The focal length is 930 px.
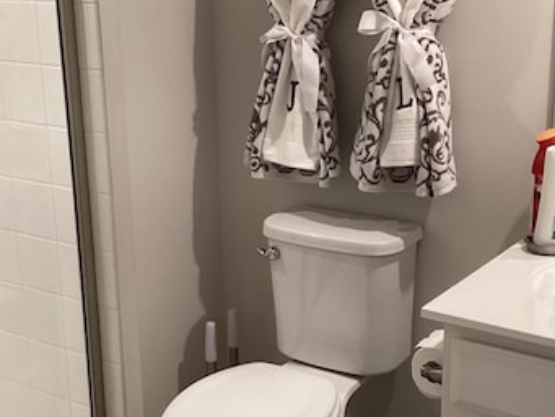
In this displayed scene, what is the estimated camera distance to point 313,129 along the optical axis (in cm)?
218

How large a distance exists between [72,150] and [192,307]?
54 centimetres

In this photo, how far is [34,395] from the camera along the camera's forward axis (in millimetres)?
2666

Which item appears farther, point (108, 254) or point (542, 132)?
point (108, 254)

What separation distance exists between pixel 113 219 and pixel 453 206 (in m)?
0.84

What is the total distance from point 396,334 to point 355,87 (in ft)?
1.99

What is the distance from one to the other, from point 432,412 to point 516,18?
1.00 metres

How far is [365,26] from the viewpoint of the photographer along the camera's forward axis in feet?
6.66

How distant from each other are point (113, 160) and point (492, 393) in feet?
3.67

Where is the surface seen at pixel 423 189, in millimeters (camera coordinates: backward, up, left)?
(-2041, 41, -324)

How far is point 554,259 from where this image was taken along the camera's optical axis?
185 cm

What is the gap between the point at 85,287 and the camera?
2.44 meters

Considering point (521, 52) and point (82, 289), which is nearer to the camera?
point (521, 52)

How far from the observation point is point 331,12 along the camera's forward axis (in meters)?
2.18

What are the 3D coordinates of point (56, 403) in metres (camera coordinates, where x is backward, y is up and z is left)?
(-2.62, -0.55, 0.62)

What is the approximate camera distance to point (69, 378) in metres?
2.58

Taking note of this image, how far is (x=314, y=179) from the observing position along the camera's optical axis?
2.25 metres

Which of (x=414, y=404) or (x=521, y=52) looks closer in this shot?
(x=521, y=52)

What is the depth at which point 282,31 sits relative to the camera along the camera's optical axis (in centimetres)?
216

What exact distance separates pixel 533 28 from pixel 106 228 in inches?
44.8

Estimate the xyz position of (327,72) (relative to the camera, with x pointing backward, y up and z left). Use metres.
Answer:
(-2.19, 0.32, -0.12)
